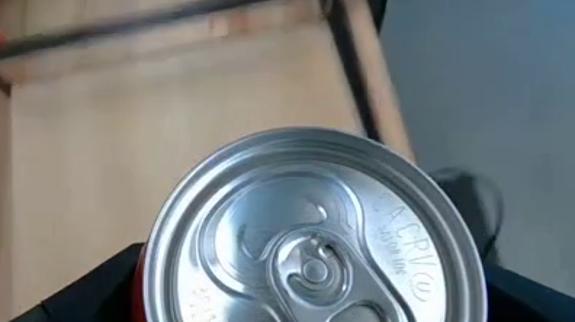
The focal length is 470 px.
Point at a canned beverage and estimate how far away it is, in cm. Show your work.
Position in the image: (311, 296)
Edge pixels: (137, 285), (484, 285)
Apparent size = 484 - 137 = 347 px
Actual size ≈ 6.0 cm
Distance from the camera = focal length * actual size / apparent size = 470 * 6.0 / 347 = 8.1 cm
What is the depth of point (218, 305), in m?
0.076
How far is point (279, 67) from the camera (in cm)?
27.5
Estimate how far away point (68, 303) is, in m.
0.074
